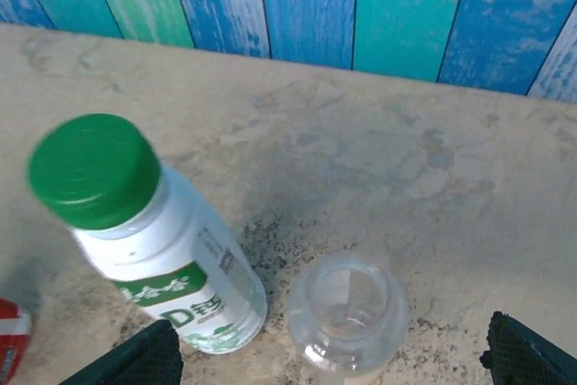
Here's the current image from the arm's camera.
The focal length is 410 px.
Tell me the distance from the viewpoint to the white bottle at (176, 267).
17.1 cm.
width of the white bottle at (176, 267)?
5.2 cm.
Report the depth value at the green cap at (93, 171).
13.3 cm.
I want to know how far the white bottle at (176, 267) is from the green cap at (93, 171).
5.5 cm.
